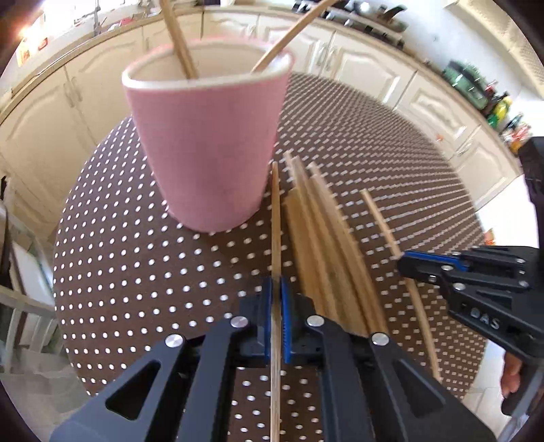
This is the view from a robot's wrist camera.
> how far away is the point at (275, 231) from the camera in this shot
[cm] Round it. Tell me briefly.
The depth is 14 cm.
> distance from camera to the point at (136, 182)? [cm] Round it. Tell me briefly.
The point at (136, 182) sits about 14 cm away.
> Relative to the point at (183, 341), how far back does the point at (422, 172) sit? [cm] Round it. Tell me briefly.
It's 16 cm farther away.
